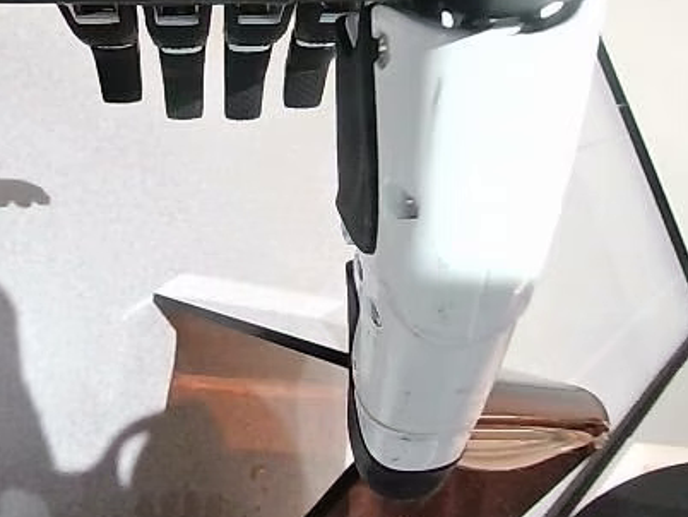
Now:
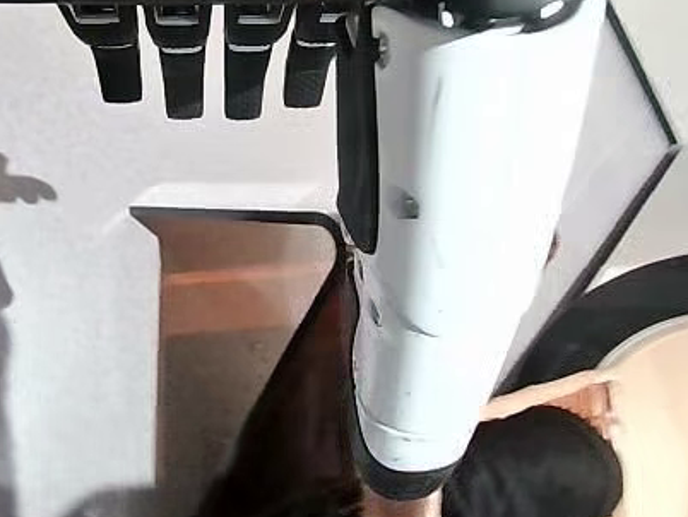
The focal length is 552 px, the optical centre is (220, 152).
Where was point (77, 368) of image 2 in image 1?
[70, 465]
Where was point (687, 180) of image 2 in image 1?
out of view
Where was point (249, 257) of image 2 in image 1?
[265, 369]
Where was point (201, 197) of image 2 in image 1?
[226, 296]
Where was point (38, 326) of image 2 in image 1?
[39, 409]
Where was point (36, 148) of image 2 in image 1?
[75, 218]
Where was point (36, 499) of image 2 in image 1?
out of view
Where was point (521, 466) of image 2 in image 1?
out of view
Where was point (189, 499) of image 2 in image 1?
out of view
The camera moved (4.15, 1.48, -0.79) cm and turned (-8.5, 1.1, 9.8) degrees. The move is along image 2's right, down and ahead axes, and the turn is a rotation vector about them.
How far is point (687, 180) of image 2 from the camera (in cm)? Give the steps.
Match in image 1: out of view, so can't triangulate
Estimated depth ≈ 129.7 cm
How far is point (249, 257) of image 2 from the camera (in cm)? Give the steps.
Match in image 1: (265, 369)
Lens distortion: small
Corrected for the turn = (265, 369) rotated by (8.5, -1.1, -9.8) degrees = (280, 270)
Disparity in x = 280 - 249 = 31 px
Pixels from centre = 280 - 220 = 60 px
Depth = (focal length · move right - pixels from centre · move ahead) / disparity = (552 · 4.15 - 60 · (-0.79)) / 31 = (2290.8 - (-47.4)) / 31 = 2338.2 / 31 = 75.4 cm
